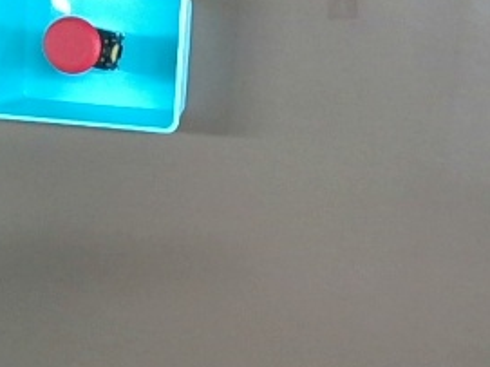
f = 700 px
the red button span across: 37 millimeters
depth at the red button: 473 millimeters
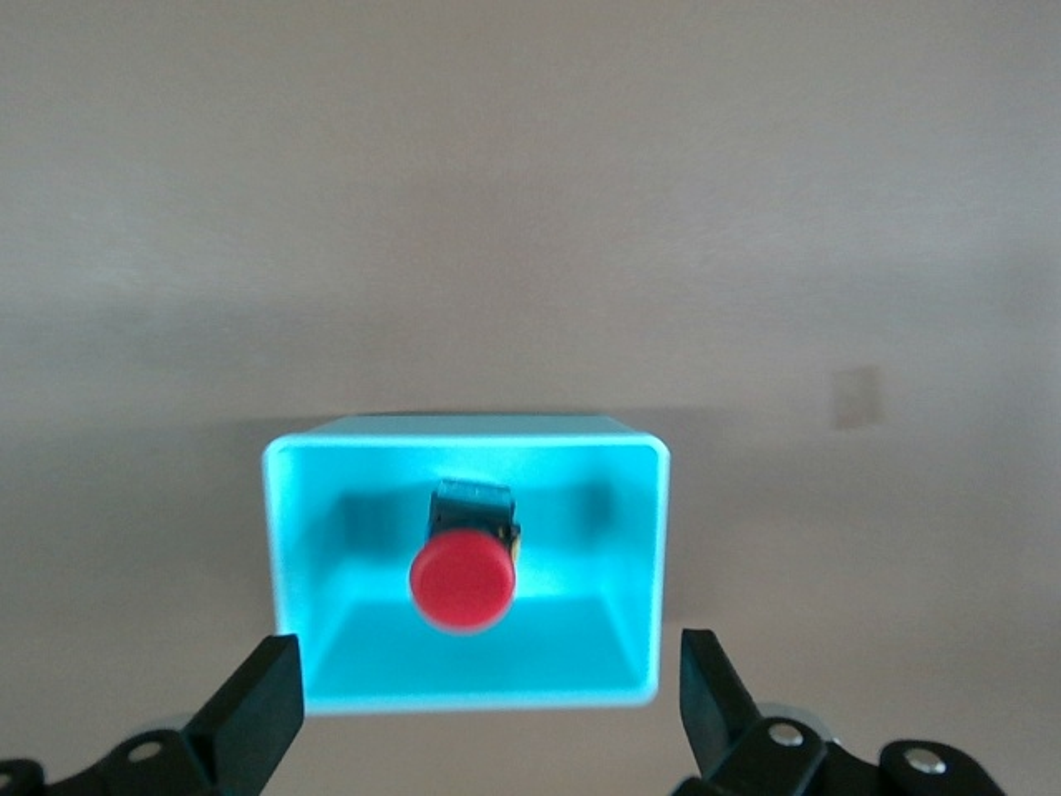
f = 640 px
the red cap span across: 38 millimeters
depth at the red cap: 231 millimeters
